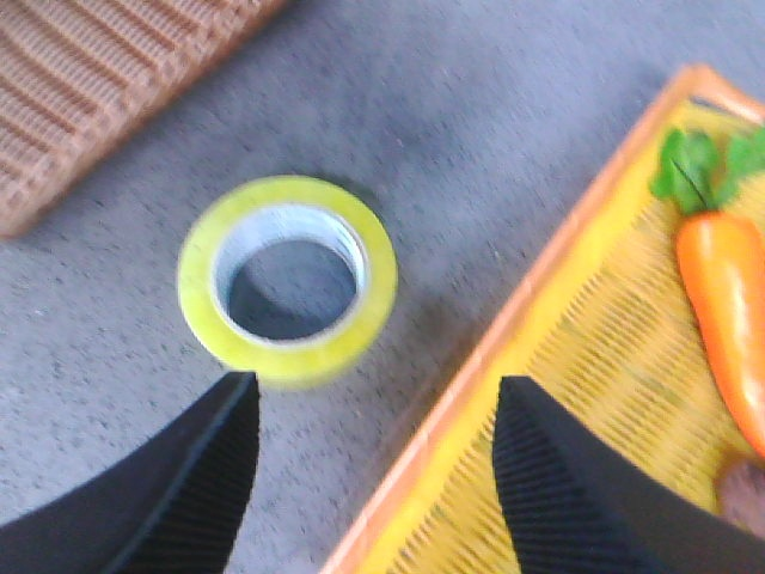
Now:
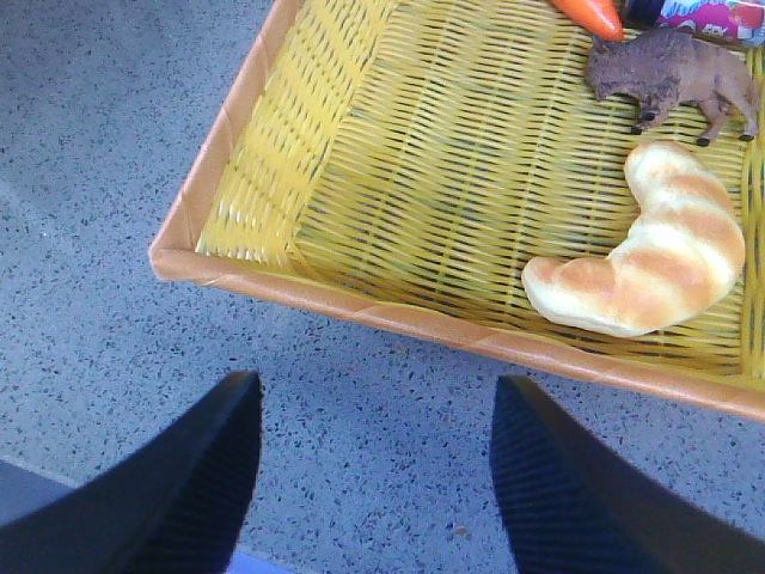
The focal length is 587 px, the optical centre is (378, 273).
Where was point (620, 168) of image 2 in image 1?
out of view
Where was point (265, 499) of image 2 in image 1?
out of view
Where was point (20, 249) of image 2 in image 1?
hidden
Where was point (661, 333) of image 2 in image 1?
out of view
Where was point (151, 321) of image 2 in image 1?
out of view
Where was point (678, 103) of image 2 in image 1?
out of view
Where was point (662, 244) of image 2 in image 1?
out of view
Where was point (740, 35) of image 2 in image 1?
out of view
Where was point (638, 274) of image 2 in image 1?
out of view
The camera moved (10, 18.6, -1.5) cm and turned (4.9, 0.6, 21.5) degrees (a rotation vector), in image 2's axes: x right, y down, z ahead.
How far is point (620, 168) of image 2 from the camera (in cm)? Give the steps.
In image 1: out of view, so can't triangulate
Depth by eye ≈ 31.4 cm
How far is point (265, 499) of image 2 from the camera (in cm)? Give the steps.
In image 1: out of view, so can't triangulate
Depth by eye ≈ 25.7 cm
